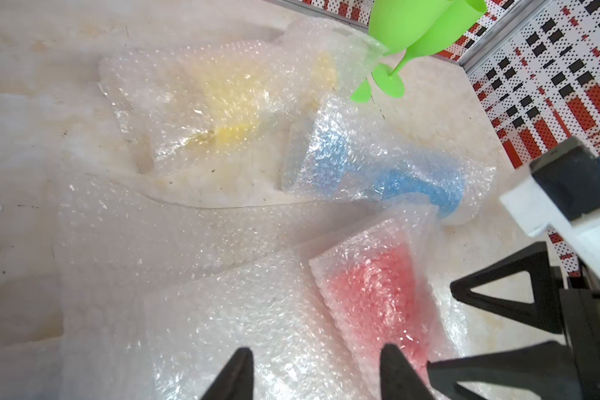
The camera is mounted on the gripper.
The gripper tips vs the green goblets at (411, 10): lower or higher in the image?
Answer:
In the image, the gripper tips appear lower than the green goblets at (411, 10).
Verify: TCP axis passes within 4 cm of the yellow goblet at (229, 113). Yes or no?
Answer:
no
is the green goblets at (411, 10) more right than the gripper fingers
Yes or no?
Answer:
yes
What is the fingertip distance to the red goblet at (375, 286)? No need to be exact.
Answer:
18 cm, roughly.
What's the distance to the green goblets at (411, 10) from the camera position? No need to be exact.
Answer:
Its depth is about 34 cm.
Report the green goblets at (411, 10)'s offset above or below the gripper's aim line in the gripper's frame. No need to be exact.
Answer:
It's 12 cm up.
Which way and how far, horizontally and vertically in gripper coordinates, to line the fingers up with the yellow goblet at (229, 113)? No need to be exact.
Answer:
Move 7 cm left and 4 cm up.
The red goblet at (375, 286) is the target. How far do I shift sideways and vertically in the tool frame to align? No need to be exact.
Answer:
It's 6 cm right and 10 cm down.
